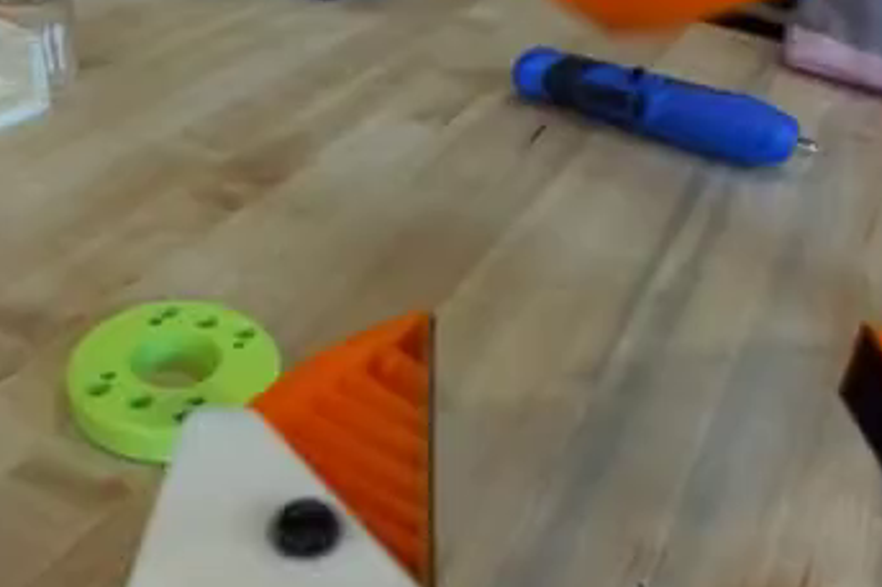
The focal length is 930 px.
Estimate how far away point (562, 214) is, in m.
0.58
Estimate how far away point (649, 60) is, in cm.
80.9
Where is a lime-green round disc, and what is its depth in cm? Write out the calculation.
Pixel: (175, 355)
Edge pixels: (81, 430), (239, 315)
Size in pixels = sqrt((239 - 81)**2 + (430 - 315)**2) = 195 px
Real size ~ 8.5 cm
Distance from the camera = focal length * real size / size in pixels = 930 * 8.5 / 195 = 40.5 cm
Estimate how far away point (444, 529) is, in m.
0.37
